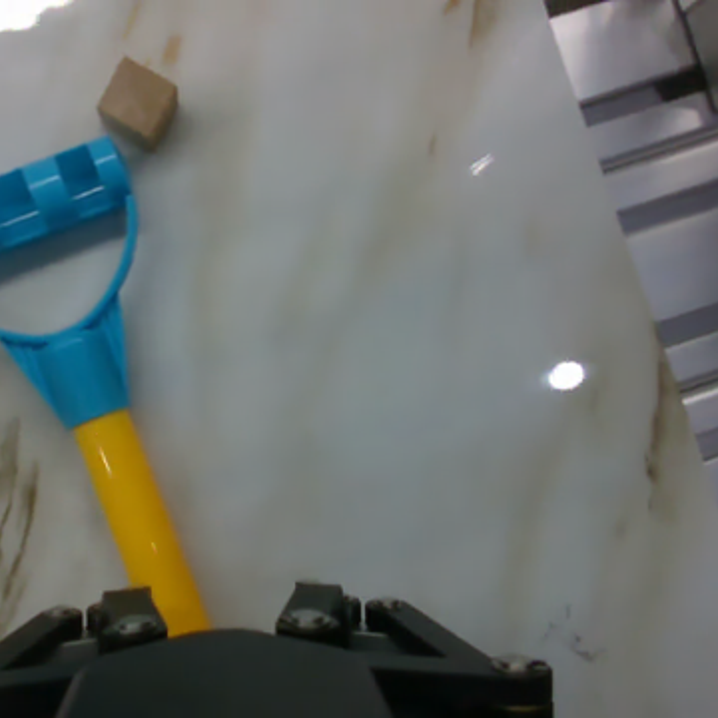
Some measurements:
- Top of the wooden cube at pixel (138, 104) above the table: 0.7 inches.
